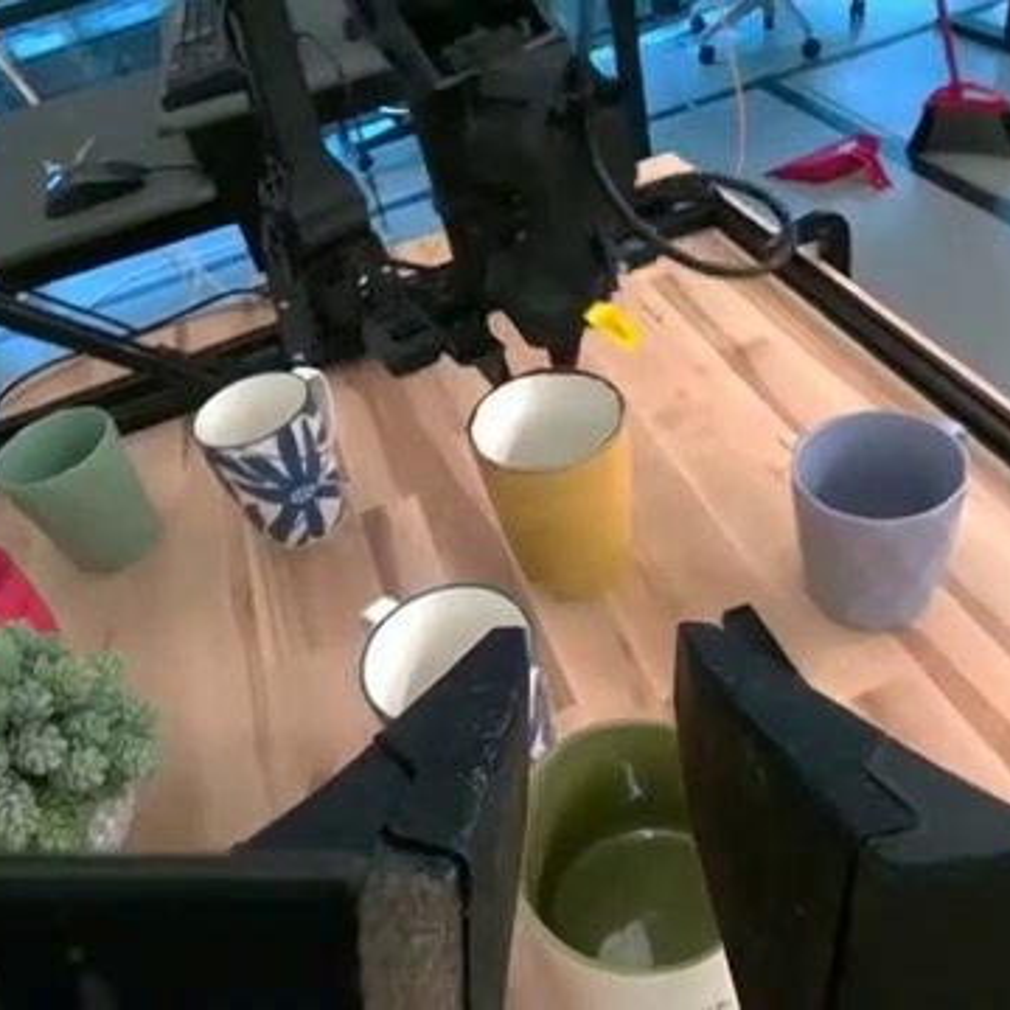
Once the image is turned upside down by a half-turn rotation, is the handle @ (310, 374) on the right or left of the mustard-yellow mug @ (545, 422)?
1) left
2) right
2) right
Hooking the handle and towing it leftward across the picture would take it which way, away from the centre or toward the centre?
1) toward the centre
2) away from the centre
2) away from the centre
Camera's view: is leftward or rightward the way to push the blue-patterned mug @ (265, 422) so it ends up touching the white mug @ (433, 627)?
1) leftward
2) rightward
2) rightward
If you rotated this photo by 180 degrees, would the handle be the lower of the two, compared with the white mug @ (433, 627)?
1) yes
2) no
1) yes
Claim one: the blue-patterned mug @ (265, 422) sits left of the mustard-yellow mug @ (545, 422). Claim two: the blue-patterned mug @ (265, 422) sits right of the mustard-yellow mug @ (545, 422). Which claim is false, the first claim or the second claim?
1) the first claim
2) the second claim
2) the second claim
